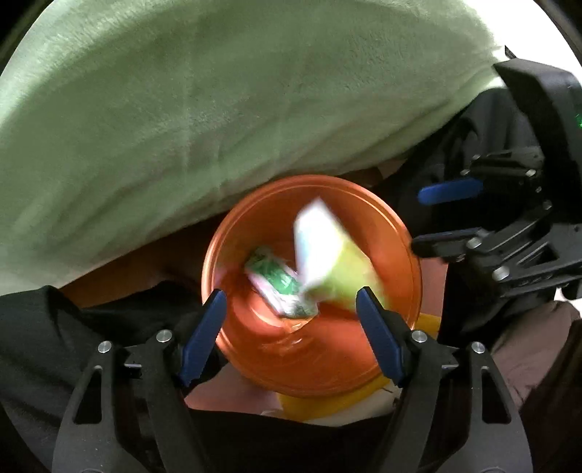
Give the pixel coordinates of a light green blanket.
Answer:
(219, 110)

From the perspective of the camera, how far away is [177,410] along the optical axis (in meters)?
0.04

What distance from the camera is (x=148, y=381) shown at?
4.6 cm

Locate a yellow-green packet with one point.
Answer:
(328, 255)

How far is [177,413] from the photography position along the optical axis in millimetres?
38

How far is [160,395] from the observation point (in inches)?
1.66

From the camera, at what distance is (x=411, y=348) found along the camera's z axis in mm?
66

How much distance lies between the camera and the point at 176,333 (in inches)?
2.96

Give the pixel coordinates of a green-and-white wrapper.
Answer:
[279, 283]

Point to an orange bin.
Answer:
(255, 364)
